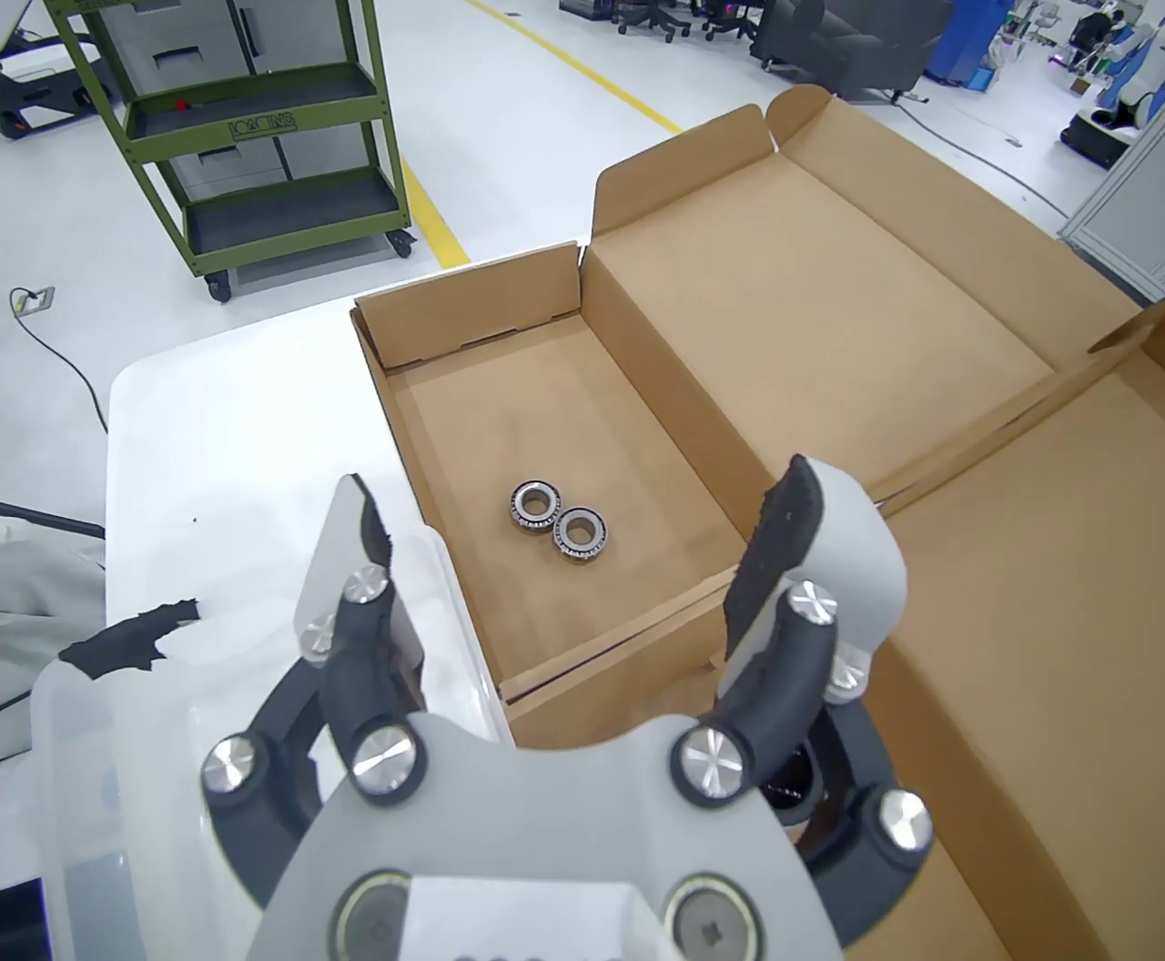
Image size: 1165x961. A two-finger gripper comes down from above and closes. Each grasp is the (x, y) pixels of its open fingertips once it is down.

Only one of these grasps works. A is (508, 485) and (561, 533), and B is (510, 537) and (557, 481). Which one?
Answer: B

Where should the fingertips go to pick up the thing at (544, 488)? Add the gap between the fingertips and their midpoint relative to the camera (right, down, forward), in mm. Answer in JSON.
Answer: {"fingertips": [[536, 554], [578, 494]], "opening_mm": 56, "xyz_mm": [-8, 46, 319]}

